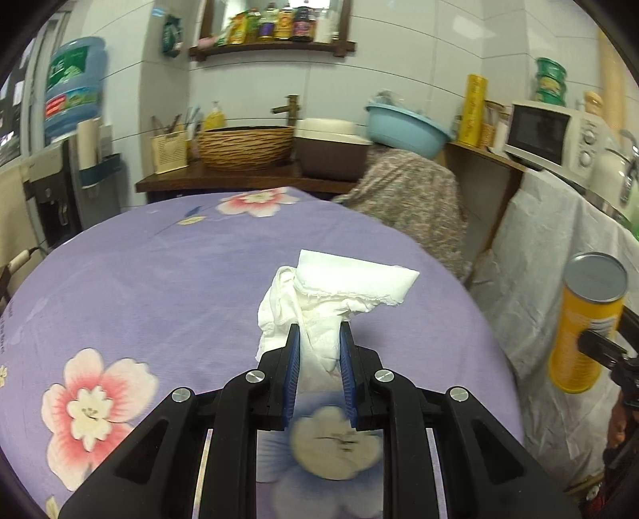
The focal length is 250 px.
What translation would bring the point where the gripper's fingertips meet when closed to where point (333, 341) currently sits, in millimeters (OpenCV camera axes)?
(6, 1, -17)

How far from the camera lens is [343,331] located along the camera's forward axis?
10.9cm

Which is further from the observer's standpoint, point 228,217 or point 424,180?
point 424,180

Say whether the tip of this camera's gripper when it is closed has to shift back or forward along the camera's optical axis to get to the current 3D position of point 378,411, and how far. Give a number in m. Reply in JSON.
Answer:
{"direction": "back", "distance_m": 0.068}

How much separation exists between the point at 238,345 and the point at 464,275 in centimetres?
100.0

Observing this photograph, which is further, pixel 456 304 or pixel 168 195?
pixel 168 195

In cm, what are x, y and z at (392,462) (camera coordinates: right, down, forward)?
(1.7, 4.7, 4.4)

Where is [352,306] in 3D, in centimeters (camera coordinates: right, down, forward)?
(1.5, 1.9, 11.7)

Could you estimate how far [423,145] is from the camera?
70.6 centimetres

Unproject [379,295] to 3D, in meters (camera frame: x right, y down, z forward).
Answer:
(0.029, 0.013, 0.118)

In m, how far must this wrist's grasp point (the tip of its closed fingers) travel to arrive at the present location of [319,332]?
0.01

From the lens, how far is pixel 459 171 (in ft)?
3.58

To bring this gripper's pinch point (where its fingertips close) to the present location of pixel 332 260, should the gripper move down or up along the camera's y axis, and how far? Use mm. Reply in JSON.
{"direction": "up", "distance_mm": 39}

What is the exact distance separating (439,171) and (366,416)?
82.6 cm

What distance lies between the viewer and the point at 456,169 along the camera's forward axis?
1087mm

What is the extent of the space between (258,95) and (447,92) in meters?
0.92

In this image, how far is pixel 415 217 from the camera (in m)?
0.76

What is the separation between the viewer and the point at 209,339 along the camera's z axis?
0.690 feet

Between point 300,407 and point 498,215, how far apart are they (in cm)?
106.6

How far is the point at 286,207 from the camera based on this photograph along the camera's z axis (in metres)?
0.43

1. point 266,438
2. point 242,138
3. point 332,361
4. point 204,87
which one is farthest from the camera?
point 204,87

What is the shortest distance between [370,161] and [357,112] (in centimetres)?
42.6

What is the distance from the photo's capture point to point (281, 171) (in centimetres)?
74.8

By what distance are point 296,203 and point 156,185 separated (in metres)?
0.61

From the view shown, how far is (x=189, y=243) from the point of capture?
32.5 cm

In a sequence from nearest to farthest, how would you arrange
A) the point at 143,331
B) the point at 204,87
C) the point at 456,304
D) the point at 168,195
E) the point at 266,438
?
the point at 266,438, the point at 143,331, the point at 456,304, the point at 168,195, the point at 204,87

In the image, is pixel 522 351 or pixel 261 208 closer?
pixel 261 208
